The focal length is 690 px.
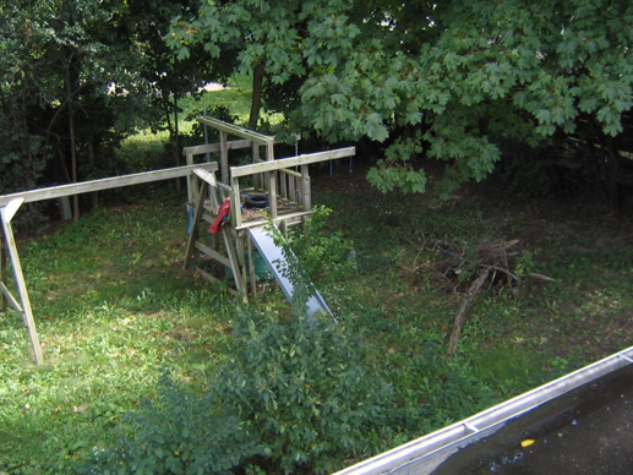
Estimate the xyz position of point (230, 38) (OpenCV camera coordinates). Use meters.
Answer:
(-1.01, -2.35, 8.22)

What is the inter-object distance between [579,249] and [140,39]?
6.91 m

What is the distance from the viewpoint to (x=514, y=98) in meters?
7.66

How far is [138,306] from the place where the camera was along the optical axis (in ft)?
26.0

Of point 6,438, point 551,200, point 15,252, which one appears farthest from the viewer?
point 551,200

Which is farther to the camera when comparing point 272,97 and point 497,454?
point 272,97

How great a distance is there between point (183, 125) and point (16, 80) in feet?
22.7

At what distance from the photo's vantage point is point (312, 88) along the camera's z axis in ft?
24.5

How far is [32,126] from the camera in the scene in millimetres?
10579

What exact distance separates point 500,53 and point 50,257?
6.38 metres

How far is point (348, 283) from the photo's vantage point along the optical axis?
27.4 feet

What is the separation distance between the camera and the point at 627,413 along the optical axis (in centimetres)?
359

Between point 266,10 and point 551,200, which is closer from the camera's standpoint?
point 266,10

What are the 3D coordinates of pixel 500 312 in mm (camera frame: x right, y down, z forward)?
(1995, 819, 7567)

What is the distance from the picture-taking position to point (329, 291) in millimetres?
7930

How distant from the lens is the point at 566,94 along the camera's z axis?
745cm

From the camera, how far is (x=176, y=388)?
16.2 ft

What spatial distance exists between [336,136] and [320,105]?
1.55 ft

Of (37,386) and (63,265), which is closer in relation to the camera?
(37,386)

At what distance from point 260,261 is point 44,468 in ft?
12.1

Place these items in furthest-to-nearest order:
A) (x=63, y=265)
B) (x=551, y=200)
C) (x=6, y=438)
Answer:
(x=551, y=200) > (x=63, y=265) > (x=6, y=438)

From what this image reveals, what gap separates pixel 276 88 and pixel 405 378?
6.68 meters

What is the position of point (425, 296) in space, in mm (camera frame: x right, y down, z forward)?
(1261, 688, 8047)
